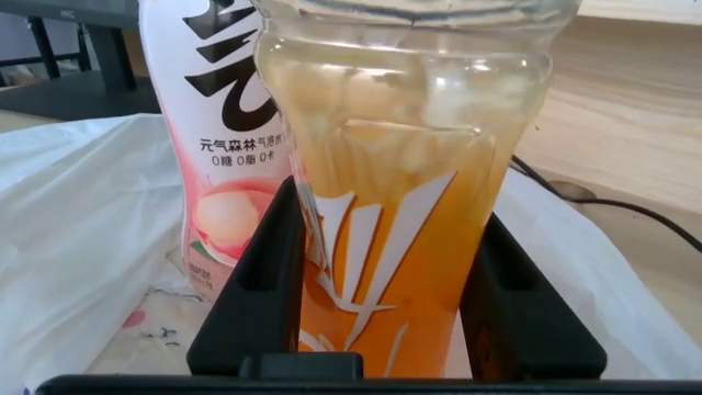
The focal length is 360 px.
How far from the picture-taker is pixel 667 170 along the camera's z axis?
33.3cm

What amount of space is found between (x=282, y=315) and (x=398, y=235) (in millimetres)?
30

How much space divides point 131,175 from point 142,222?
0.098 ft

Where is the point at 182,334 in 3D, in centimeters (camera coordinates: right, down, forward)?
(-8.3, 6.9, 17.9)

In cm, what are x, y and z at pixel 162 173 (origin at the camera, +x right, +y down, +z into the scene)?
(-11.2, -1.3, 21.6)

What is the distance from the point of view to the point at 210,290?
0.17 m

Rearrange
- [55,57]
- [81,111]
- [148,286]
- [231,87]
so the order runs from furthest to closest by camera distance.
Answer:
[55,57] > [81,111] > [148,286] > [231,87]

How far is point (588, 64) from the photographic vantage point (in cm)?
33.1

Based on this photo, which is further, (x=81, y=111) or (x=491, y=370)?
(x=81, y=111)

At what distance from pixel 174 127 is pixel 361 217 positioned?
93 millimetres

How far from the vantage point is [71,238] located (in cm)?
19.4

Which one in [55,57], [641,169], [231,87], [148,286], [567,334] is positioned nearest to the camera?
[567,334]

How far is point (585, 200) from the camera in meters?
0.34

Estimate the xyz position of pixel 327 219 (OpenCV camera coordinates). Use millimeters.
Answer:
(-5, 5, 80)

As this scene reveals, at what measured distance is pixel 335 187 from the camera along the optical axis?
0.07m

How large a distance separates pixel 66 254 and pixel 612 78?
43.9 centimetres

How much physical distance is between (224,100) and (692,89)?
1.256ft

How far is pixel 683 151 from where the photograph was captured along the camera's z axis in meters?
0.32

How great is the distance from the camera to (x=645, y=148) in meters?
0.34

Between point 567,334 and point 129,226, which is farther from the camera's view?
point 129,226

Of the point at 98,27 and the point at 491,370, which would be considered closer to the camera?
the point at 491,370

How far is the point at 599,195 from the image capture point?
35.1 cm

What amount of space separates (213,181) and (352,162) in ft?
0.30
